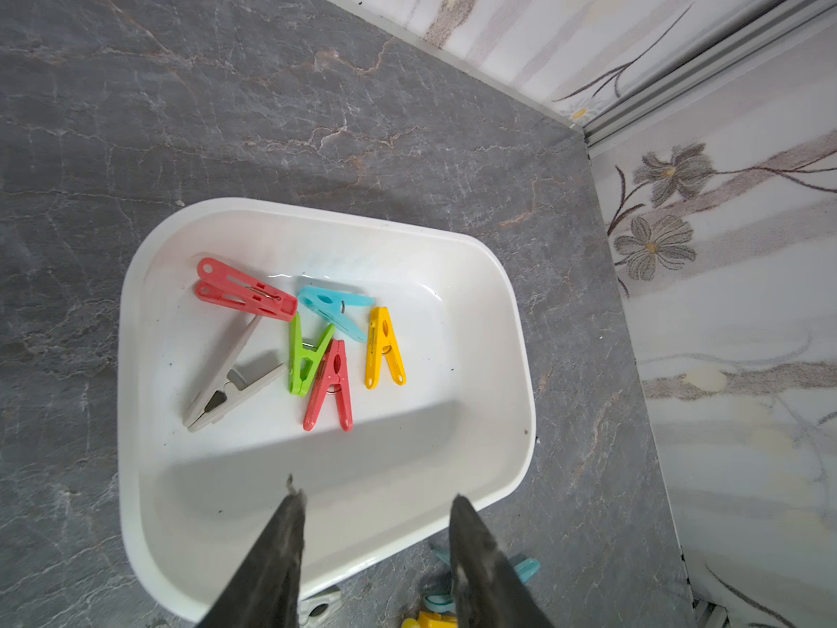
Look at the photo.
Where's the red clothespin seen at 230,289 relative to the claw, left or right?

Should be left.

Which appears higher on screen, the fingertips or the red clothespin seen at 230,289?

The red clothespin seen at 230,289 is higher in the image.

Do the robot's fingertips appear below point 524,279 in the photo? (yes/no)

Yes.

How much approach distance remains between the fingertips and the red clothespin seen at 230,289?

10.6 cm along the approach axis.

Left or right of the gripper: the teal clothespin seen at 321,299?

Left!

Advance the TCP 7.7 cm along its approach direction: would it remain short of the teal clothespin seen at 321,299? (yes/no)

yes

